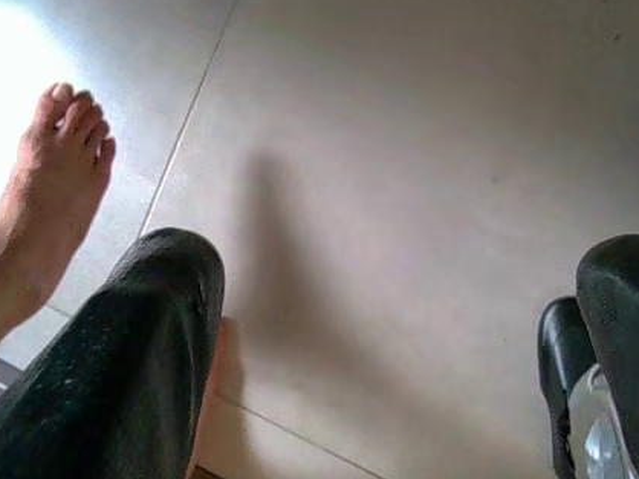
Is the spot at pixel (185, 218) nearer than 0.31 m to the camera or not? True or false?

False

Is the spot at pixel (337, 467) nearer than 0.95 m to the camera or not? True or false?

True

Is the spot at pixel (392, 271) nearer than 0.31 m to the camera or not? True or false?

False

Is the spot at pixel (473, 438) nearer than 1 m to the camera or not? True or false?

True

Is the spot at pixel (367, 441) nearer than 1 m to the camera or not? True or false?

True

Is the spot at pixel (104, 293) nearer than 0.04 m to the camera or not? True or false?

False

